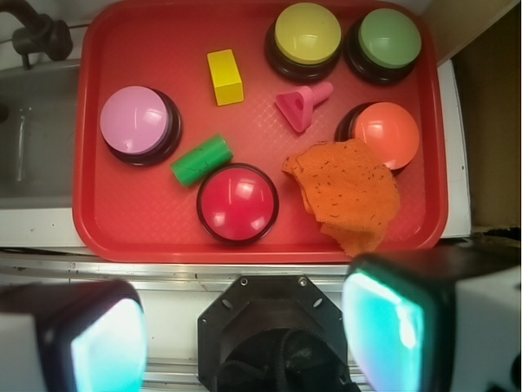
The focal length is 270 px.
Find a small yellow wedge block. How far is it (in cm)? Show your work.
Pixel: (224, 76)
Edge pixels: (221, 51), (231, 104)
Span in pixels = sqrt((231 - 221)^2 + (104 - 51)^2) = 54 px
Real span: about 5.9 cm
Distance from the camera = focal length * real span / span in pixels = 270 * 5.9 / 54 = 29.5 cm
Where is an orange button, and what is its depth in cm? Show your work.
Pixel: (384, 135)
Edge pixels: (363, 110), (415, 155)
Span in pixels = sqrt((415 - 363)^2 + (155 - 110)^2) = 69 px
Real span: about 7.4 cm
Distance from the camera = focal length * real span / span in pixels = 270 * 7.4 / 69 = 29.0 cm
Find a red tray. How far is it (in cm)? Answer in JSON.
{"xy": [139, 221], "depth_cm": 30.3}
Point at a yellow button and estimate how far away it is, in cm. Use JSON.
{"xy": [307, 37], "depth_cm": 27.4}
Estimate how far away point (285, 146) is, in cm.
30.4
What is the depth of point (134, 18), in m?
0.312
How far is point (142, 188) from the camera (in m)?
0.305
